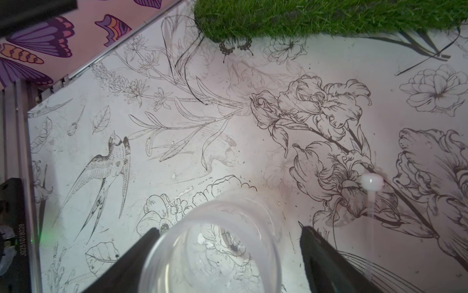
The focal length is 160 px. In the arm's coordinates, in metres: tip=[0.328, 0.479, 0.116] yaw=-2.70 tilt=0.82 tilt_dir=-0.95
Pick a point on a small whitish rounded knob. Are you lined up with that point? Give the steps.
Small whitish rounded knob: at (371, 183)
Spot straight below the gripper: (247, 222)
Offset right in the picture: about 0.124 m
Offset up in the picture: about 0.036 m
Picture right, in the arm's axes = (cos(yaw), sin(yaw)) = (cos(-2.70), sin(-2.70)) = (-0.904, -0.427)
Picture up, in the arm's axes = (-sin(yaw), cos(yaw)) = (0.427, -0.904)
Move = offset right * picture right + offset up * picture up = 0.124 * (-0.904, -0.427) + 0.036 * (0.427, -0.904) = (-0.097, -0.085) m
Target = tip + move = (0.328, 0.479) + (-0.097, -0.085) = (0.231, 0.394) m
Distance to move = sqrt((-0.097)^2 + (-0.085)^2) = 0.129 m
Lined up (within 0.02 m)? 0.129 >= 0.02, so no
